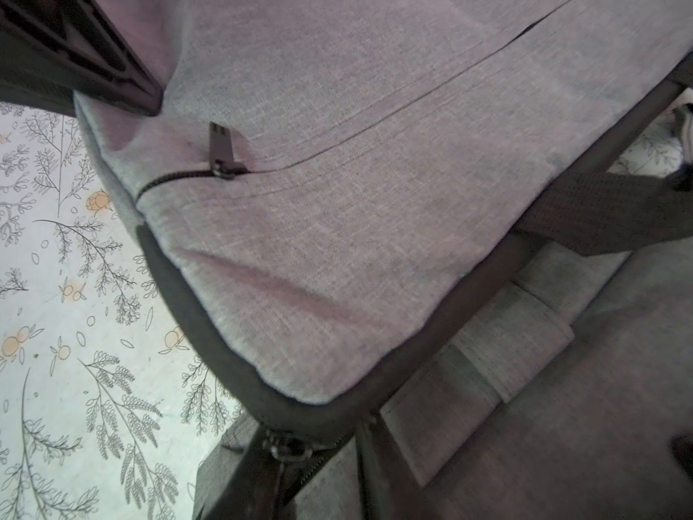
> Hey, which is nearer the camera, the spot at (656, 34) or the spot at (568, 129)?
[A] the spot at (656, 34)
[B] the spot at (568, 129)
[B]
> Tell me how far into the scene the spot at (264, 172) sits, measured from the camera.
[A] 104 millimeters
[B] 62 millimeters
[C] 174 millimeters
[A]
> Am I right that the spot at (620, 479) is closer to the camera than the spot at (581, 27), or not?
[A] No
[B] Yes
[B]
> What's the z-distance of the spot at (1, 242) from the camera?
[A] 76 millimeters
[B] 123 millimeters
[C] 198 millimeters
[C]
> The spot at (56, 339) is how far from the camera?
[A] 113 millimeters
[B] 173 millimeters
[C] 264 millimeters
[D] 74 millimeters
[B]
